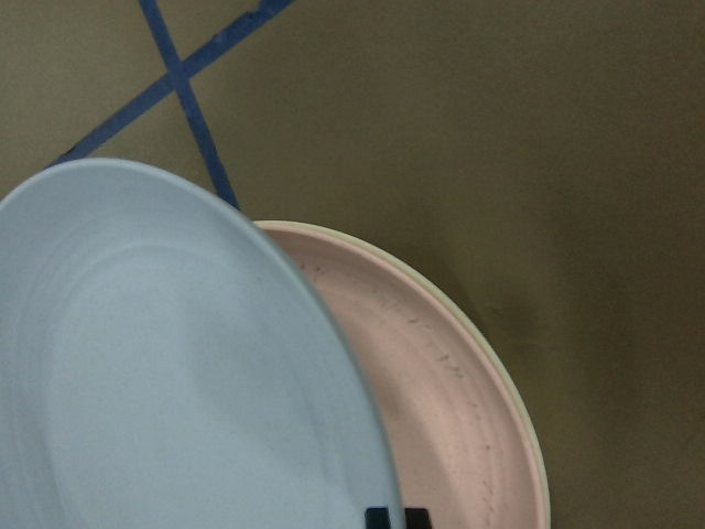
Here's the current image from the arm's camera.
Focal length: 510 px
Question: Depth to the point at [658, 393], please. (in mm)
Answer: 187 mm

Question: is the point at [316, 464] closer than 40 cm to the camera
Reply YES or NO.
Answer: YES

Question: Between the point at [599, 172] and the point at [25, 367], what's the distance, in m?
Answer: 0.245 m

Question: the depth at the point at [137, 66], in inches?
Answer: 10.6 in

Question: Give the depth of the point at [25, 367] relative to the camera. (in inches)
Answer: 8.5 in

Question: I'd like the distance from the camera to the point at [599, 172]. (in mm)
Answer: 186 mm

